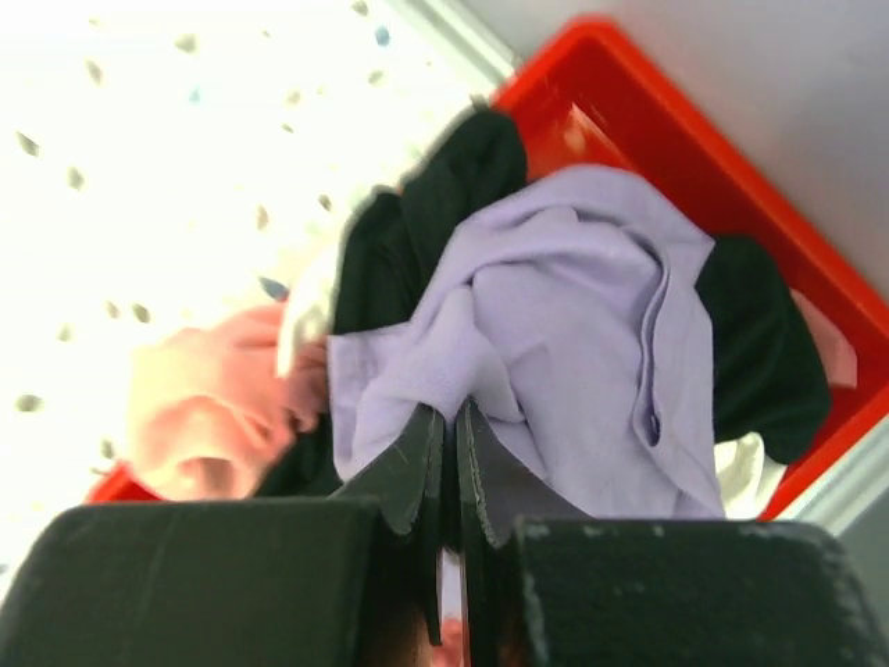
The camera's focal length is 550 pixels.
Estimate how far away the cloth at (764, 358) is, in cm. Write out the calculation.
True span: about 13.0 cm
Edge pixels: (749, 237), (778, 462)
Span in the image = sqrt((778 - 749)^2 + (462 - 237)^2) = 227 px
Distance from the camera = focal length * true span / span in the image = 550 * 13.0 / 227 = 31.5 cm
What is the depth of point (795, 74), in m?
0.25
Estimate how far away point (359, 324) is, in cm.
26.0
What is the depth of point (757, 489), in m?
0.31
